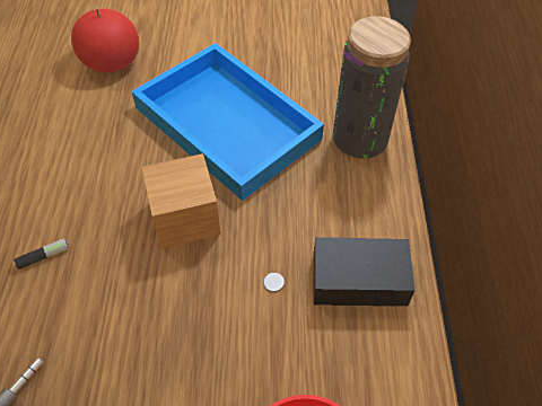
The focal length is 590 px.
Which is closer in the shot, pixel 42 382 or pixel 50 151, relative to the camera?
pixel 42 382

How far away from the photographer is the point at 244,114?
651 mm

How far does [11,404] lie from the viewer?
0.480m

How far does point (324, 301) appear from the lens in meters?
0.521

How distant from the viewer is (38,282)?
21.32 inches

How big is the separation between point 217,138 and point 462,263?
74.8 cm

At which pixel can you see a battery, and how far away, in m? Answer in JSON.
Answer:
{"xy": [41, 254], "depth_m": 0.547}

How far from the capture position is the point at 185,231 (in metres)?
0.548

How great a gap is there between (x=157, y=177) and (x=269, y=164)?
0.110 m

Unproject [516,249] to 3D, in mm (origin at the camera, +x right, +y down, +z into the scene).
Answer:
(393, 76, 924)

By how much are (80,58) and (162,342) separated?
331 millimetres

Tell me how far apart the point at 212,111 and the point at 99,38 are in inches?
5.43

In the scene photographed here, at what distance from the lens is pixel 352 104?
1.825 ft

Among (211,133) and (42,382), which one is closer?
(42,382)

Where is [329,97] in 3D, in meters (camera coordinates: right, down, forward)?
(0.066, -0.120, 0.671)

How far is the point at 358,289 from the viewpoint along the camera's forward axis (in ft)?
1.642

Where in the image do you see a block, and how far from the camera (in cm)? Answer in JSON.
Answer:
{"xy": [363, 272], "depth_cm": 50.9}

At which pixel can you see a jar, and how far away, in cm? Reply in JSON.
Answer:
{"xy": [370, 86], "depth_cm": 52.8}

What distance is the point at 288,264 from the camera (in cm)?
55.0

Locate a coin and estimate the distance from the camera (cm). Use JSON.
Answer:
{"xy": [273, 282], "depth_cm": 53.8}
